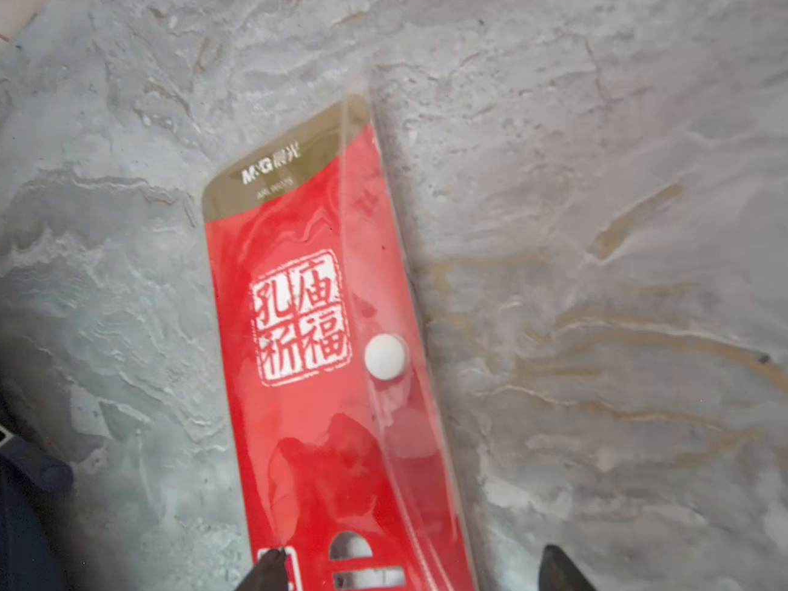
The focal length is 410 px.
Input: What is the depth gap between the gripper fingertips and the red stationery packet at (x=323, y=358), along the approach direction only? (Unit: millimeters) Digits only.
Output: 51
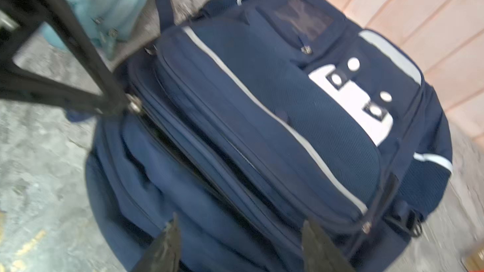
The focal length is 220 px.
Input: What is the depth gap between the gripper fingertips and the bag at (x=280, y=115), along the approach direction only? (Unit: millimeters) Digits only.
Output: 120
